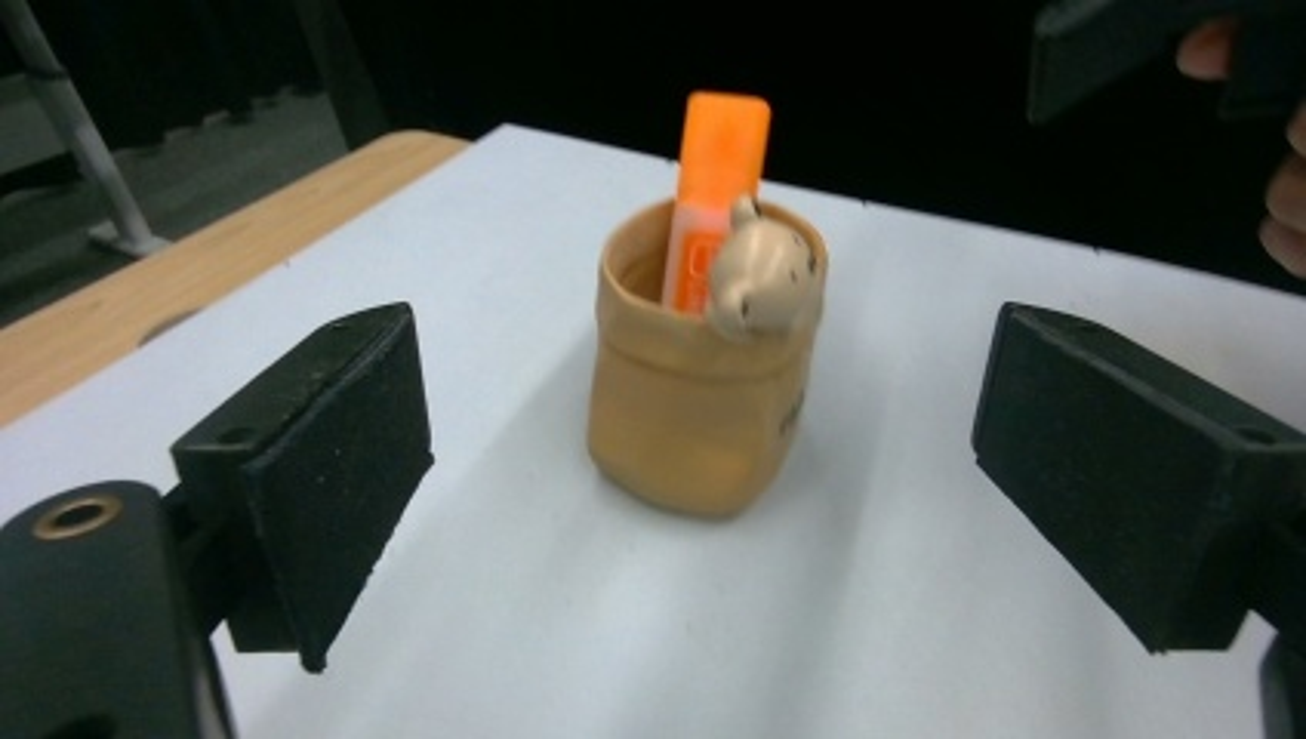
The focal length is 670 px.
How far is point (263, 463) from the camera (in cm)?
6.4
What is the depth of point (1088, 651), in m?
0.19
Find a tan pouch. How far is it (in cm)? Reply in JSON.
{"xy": [694, 395], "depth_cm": 19.2}
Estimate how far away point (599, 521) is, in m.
0.22
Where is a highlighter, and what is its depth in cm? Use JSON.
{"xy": [728, 118], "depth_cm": 20.9}
